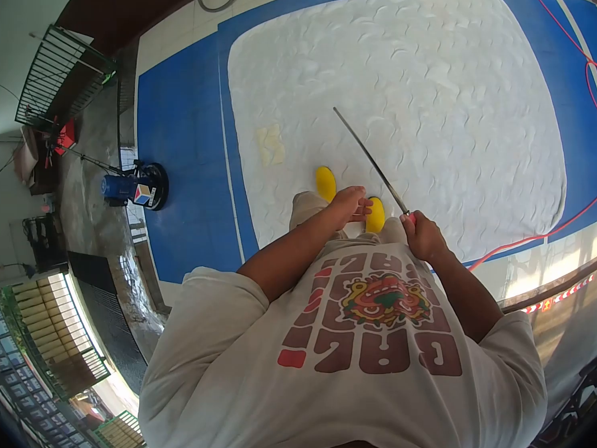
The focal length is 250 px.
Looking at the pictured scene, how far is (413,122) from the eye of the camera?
3.563ft

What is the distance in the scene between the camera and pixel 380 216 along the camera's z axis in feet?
3.934

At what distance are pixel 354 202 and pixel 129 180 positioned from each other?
1.636 meters

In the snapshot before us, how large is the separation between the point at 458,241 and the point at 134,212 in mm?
7044

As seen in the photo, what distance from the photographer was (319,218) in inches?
19.27

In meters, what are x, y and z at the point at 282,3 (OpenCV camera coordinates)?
(-0.107, -1.430, 1.129)

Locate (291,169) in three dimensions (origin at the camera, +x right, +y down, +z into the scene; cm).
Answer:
(-3.8, -30.2, 133.9)

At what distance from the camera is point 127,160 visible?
6.056ft

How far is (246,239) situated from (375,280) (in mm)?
1305

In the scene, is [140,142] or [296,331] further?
[140,142]

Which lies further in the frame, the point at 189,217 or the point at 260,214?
the point at 189,217

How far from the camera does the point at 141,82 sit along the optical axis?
1604mm

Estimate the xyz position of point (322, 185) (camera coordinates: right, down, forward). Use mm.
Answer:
(119, -186, 1195)

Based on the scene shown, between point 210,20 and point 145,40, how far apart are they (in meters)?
0.823

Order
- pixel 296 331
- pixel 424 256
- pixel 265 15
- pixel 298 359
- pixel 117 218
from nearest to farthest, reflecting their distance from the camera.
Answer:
pixel 298 359, pixel 296 331, pixel 424 256, pixel 265 15, pixel 117 218

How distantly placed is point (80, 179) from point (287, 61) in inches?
115.40

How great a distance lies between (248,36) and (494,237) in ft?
6.380

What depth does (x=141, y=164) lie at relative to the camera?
1718mm

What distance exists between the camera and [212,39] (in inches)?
52.48

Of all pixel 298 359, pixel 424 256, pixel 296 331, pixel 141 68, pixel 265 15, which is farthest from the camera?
pixel 141 68

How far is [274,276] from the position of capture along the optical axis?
15.08 inches

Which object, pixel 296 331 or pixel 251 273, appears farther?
pixel 251 273

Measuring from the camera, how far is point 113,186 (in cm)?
132.7
